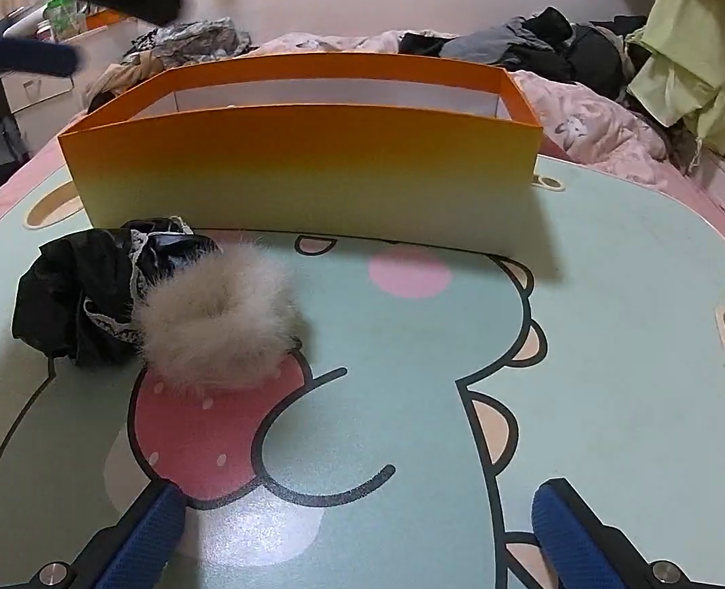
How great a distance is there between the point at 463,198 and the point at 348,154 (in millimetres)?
51

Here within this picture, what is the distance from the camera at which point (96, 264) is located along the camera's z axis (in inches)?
4.88

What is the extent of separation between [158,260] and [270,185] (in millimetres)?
66

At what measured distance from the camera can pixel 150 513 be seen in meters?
0.08

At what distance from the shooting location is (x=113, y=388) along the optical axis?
135 mm

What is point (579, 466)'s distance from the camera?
4.44 inches

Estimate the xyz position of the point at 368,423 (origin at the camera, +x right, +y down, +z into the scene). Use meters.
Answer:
(0.002, 0.040, 0.126)

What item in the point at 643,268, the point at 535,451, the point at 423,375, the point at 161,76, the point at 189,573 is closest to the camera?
the point at 189,573

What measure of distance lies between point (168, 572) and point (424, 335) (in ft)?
0.39

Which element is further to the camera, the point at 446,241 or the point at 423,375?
the point at 446,241

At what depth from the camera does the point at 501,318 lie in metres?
0.16

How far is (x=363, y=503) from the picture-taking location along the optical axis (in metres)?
0.11

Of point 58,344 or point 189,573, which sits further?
point 58,344

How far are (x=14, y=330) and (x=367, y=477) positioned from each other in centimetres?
14.0

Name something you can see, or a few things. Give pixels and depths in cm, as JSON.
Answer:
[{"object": "orange box", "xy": [298, 160], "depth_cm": 17.4}, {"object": "pale fur scrunchie", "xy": [222, 330], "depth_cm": 12.2}, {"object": "lap desk", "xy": [597, 330], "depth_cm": 15.8}]

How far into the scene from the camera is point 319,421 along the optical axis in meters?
0.13

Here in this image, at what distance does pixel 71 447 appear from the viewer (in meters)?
0.12

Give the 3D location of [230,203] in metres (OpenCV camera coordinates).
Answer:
(-0.063, -0.046, 0.195)
